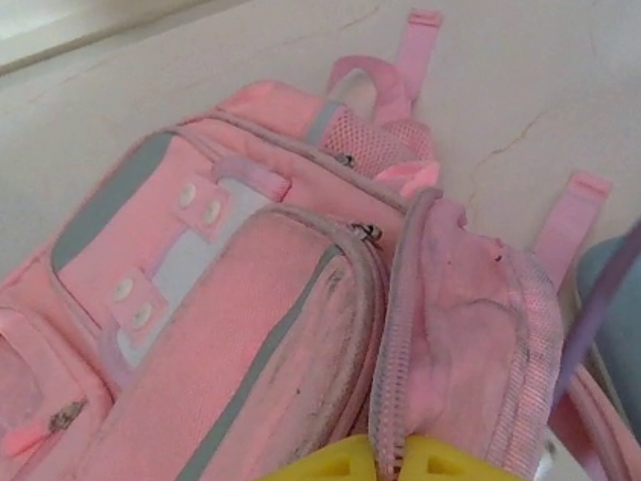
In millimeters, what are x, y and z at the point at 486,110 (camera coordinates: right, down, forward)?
(120, -94, 424)

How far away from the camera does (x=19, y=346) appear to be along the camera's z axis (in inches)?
13.89

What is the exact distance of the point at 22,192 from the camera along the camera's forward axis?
1.563 ft

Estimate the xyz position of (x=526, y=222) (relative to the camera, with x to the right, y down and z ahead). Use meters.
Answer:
(0.134, -0.011, 0.378)

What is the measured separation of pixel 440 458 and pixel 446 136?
363 millimetres

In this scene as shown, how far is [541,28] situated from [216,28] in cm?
26.8

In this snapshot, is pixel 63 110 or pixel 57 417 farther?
pixel 63 110

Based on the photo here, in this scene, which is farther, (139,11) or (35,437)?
(139,11)

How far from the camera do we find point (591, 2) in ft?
1.479

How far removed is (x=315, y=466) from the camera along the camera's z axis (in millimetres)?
81

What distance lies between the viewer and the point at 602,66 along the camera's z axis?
0.421 m

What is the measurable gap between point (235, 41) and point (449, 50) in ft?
0.587

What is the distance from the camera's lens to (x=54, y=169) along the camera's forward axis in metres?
0.481

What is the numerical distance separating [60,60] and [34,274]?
0.817 ft

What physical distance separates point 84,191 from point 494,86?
31.4 cm

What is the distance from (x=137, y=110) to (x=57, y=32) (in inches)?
4.86

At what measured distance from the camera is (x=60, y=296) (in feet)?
1.183

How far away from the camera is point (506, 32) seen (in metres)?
0.454

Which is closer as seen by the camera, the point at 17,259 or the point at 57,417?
the point at 57,417

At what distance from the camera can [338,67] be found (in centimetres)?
46.6

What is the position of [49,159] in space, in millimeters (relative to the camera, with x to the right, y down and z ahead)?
(-210, -63, 487)
